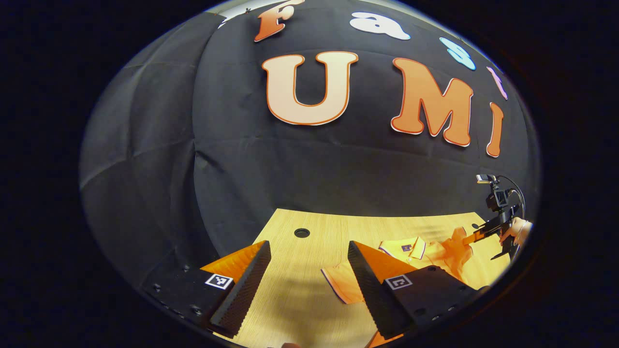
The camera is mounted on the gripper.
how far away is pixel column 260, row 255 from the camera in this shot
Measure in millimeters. 109 mm
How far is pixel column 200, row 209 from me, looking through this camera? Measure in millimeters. 543 mm
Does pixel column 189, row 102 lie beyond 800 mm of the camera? no
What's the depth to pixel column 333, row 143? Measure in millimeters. 443 mm
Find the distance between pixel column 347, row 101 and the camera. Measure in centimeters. 36.7 cm
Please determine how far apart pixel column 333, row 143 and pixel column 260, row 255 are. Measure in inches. 15.7 in
